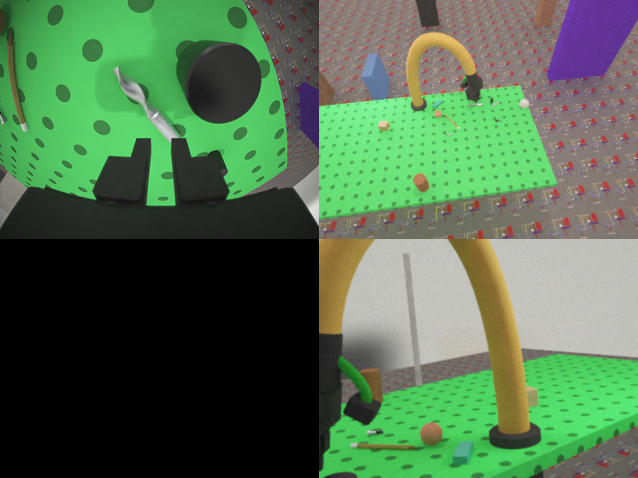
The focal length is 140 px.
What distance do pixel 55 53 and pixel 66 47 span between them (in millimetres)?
15

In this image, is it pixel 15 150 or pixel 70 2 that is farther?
pixel 15 150

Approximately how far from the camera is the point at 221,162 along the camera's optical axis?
5.37 inches

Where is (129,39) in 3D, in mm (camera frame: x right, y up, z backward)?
(-22, 59, -91)

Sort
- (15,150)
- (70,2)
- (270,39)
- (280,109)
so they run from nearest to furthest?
1. (70,2)
2. (280,109)
3. (15,150)
4. (270,39)

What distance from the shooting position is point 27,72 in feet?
0.31

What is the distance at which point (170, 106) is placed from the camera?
122mm

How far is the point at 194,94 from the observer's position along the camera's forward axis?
0.234 feet

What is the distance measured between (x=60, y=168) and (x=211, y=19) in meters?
0.27

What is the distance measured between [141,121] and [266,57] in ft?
0.45

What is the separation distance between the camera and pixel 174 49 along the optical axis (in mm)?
96

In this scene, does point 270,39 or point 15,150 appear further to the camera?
point 270,39

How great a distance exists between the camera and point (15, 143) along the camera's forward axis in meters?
0.15

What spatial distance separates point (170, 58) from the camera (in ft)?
0.33

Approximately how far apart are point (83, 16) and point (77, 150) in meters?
0.15

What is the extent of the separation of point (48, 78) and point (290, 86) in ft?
4.76

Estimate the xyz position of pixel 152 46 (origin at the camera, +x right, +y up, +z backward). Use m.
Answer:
(-0.006, 0.055, -0.094)

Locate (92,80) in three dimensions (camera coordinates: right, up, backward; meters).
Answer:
(-0.057, 0.034, -0.107)

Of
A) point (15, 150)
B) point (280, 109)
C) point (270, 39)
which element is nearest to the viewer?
point (280, 109)

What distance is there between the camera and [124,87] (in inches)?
3.95

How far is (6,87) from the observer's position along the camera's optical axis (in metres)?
0.10

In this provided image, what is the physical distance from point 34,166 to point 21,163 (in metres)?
0.06
